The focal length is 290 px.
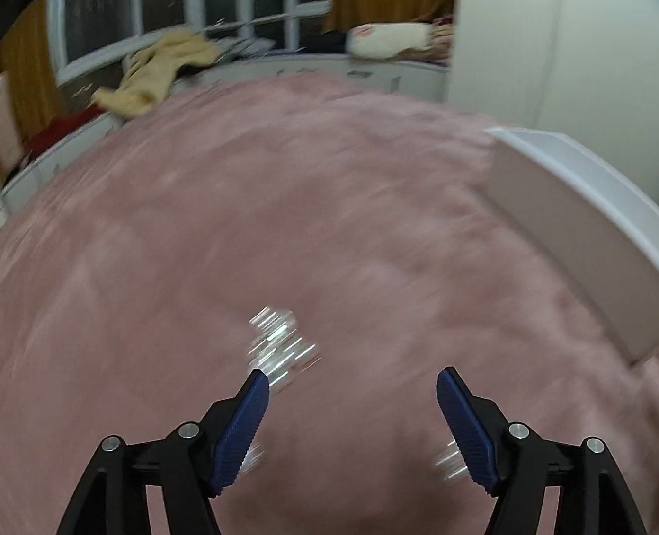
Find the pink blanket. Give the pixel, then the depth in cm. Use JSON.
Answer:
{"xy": [300, 209], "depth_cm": 29.3}

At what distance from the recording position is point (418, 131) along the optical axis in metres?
0.455

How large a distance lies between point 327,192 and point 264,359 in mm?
196

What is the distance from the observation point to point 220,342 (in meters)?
0.196

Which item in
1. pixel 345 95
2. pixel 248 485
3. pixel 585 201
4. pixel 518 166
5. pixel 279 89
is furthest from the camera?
pixel 345 95

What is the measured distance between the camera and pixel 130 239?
0.263 meters

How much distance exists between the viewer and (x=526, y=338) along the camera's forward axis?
0.597 ft

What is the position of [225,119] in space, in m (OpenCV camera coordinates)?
(-0.186, -0.265, 0.446)

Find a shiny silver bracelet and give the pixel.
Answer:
(281, 344)

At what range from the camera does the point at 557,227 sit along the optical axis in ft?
0.744

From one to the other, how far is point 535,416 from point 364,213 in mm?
236

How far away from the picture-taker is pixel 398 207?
0.971 feet

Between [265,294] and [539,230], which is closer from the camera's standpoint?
[265,294]

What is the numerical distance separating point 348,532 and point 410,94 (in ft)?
5.599

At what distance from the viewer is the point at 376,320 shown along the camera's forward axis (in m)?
0.207

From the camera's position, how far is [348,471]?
0.138 metres

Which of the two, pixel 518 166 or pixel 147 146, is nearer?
pixel 518 166

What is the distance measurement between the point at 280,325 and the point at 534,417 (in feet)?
0.631

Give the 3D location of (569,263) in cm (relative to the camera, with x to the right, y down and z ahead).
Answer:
(24.2, -1.1, 22.1)
